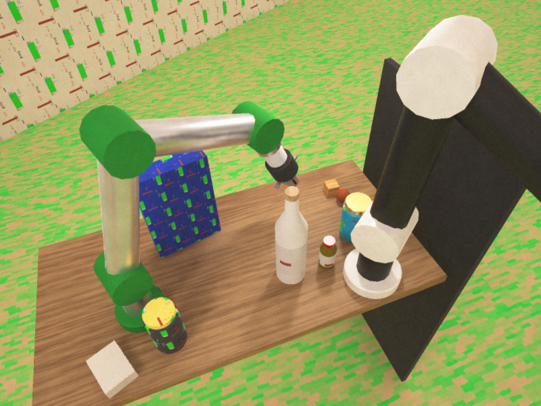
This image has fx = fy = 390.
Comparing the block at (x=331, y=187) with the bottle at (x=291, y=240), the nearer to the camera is the bottle.
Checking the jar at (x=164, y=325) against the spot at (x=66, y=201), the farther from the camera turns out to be the spot at (x=66, y=201).
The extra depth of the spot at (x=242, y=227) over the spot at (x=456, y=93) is 601 mm.
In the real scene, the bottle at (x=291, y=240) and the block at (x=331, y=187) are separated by 371 mm, point to point.
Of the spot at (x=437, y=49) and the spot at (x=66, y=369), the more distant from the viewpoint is the spot at (x=66, y=369).
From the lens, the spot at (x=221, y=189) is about 2422 mm away.
